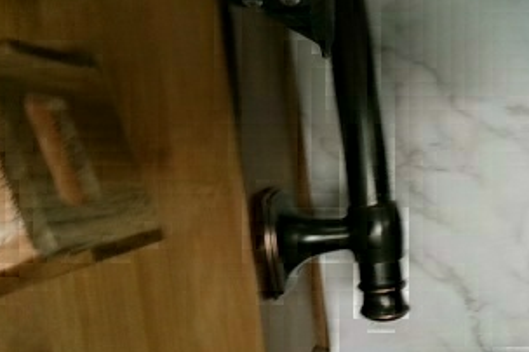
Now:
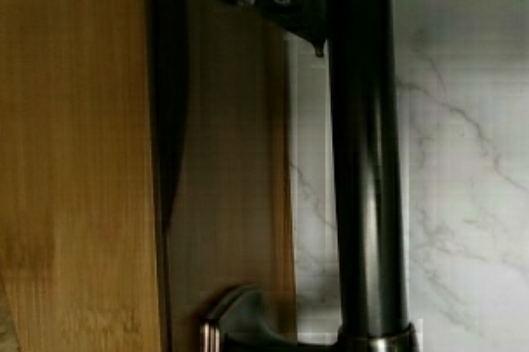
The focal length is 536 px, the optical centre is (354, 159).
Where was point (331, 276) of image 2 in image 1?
[336, 192]
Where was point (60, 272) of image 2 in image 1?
[177, 163]
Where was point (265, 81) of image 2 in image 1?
[279, 49]
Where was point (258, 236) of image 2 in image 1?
[284, 159]
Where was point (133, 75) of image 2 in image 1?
[214, 40]
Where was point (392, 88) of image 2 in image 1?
[371, 43]
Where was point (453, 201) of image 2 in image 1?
[422, 130]
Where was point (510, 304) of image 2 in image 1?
[468, 201]
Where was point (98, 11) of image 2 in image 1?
[189, 2]
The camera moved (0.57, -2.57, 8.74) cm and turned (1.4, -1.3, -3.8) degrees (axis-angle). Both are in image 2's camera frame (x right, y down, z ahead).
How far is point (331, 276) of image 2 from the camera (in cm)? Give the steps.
Match in image 1: (336, 192)
Lens distortion: small
With the camera's turn undone = (336, 192) rotated by (-1.4, 1.3, 3.8) degrees = (346, 204)
Shift in y = 204 - 276 = -72 px
Pixels from centre = 204 - 159 = 45 px
Depth = (focal length · move down - pixels from centre · move ahead) / shift = (536 · (-2.57) - 45 · 8.74) / (-72) = (-1377.52 - 393.3) / (-72) = -1770.82 / (-72) = 24.6 cm
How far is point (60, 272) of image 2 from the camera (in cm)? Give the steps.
Match in image 1: (177, 163)
Lens distortion: small
With the camera's turn undone = (177, 163) rotated by (-1.4, 1.3, 3.8) degrees = (190, 165)
Shift in x = 190 - 60 = 130 px
Pixels from centre = 190 - 354 = -164 px
Depth = (focal length · move right - pixels from centre · move ahead) / shift = (536 · 0.57 - (-164) · 8.74) / 130 = (305.52 - (-1433.36)) / 130 = 1738.88 / 130 = 13.4 cm
